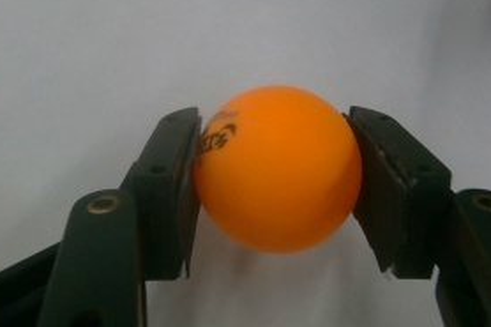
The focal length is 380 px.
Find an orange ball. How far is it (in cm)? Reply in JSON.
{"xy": [279, 158], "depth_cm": 6.9}
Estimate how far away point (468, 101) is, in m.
0.165
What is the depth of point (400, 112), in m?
0.155
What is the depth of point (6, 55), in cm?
13.7
